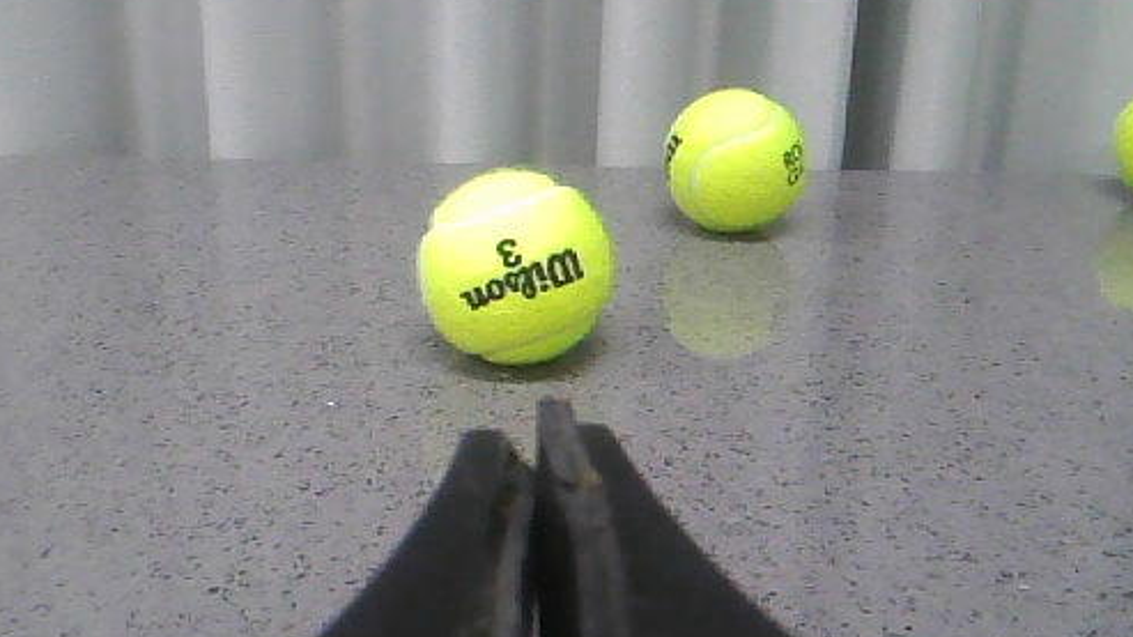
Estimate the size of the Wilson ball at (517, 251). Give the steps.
Actual size ≈ 6.6 cm
Opposite edges: (517, 169), (517, 364)
Size in the image = 364 - 169 = 195 px
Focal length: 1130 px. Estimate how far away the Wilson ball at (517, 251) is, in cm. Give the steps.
Distance = focal length · actual size / size in the image = 1130 · 6.6 / 195 = 38.2 cm
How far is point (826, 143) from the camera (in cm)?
65.6
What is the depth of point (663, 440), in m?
0.347
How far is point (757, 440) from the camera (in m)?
0.349
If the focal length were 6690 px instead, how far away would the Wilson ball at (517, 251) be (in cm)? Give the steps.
Distance = focal length · actual size / size in the image = 6690 · 6.6 / 195 = 226.4 cm
